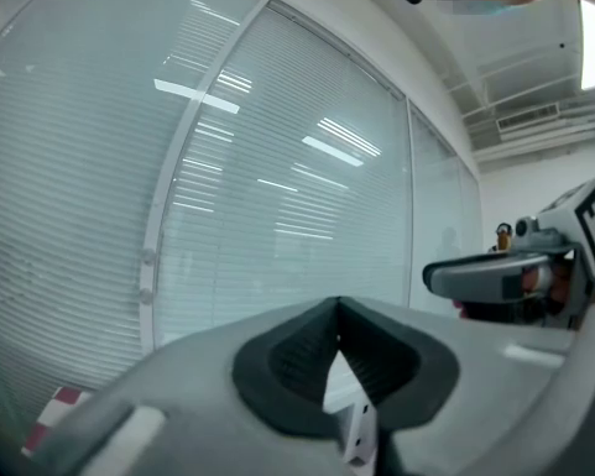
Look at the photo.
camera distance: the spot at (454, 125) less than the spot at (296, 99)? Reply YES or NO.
NO
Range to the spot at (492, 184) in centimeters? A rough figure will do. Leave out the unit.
199
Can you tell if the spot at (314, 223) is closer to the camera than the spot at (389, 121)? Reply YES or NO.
YES
